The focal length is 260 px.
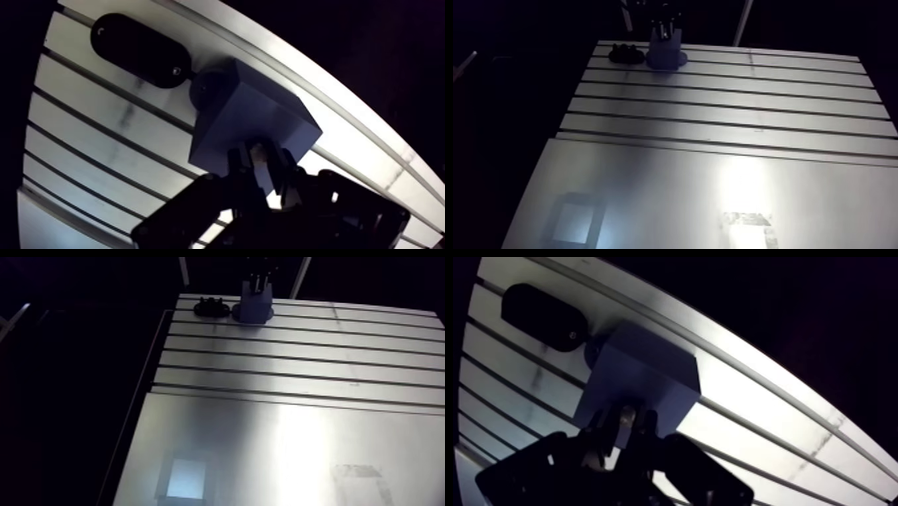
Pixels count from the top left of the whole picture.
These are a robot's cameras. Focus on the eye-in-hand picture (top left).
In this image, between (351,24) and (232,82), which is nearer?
(232,82)

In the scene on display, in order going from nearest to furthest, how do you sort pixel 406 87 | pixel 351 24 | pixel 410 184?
1. pixel 351 24
2. pixel 406 87
3. pixel 410 184

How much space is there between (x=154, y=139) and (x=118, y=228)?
16.5 centimetres

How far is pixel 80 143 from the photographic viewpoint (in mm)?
271

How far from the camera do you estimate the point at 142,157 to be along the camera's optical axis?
276mm

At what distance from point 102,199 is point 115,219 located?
0.036 m

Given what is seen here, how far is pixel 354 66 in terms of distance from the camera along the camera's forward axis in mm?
227

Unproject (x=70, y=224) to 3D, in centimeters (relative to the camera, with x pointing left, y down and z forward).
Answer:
(21.3, 14.7, 31.9)

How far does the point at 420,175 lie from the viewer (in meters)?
0.286

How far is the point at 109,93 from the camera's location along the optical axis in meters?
0.245

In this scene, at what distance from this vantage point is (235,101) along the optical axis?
0.168 m

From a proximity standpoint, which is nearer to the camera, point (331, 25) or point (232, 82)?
point (232, 82)

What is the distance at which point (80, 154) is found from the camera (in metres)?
0.281

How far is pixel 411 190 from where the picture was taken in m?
0.293

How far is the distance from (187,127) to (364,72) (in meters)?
0.198

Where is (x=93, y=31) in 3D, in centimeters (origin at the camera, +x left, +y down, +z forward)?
(11.1, -8.8, 20.4)

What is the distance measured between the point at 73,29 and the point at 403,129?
395 millimetres

